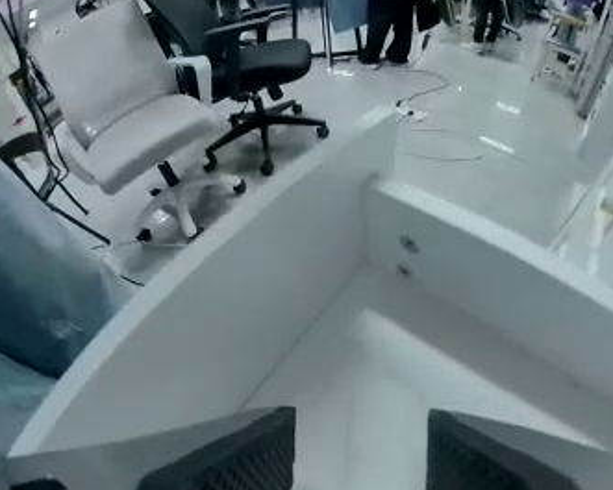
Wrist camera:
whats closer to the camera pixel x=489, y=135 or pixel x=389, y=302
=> pixel x=389, y=302
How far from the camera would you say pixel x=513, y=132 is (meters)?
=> approximately 1.3 m
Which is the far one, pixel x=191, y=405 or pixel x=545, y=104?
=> pixel x=545, y=104
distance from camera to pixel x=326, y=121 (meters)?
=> approximately 1.5 m
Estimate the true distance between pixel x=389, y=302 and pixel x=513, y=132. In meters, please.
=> approximately 1.7 m
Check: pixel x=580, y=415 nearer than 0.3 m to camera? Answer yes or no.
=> yes
